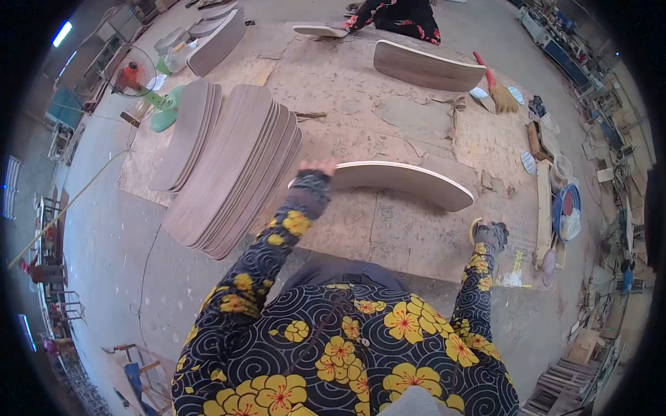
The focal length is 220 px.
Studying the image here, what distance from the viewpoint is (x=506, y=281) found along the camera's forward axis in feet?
1.99

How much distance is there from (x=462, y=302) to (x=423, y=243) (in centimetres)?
26.7

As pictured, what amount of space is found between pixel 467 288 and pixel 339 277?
327 mm

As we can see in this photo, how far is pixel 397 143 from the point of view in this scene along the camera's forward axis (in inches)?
28.70

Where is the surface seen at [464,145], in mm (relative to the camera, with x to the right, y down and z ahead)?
(525, -255, 720)

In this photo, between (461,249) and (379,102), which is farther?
(379,102)

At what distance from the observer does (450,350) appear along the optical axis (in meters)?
0.20

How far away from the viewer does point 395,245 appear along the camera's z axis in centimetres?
66.3

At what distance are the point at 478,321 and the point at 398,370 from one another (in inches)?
11.56

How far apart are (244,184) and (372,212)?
0.41 meters

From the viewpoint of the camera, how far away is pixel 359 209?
0.69 metres

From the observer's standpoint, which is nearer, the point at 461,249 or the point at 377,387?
the point at 377,387

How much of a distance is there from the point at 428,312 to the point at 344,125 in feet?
2.17

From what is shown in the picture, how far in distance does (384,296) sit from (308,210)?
0.26 meters

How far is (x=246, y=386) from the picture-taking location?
0.482 feet

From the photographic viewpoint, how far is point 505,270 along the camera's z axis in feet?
2.04

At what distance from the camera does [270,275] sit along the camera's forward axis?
15.91 inches

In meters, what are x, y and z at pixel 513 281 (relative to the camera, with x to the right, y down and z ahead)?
(0.738, 0.287, 0.608)

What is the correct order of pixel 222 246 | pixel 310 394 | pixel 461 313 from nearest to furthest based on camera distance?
pixel 310 394 < pixel 461 313 < pixel 222 246

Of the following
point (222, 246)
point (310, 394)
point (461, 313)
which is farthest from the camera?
point (222, 246)

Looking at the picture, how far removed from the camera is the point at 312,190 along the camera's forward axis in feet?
1.58

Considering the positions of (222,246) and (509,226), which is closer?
(222,246)

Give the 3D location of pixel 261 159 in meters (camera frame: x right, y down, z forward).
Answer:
(-0.225, -0.153, 0.641)
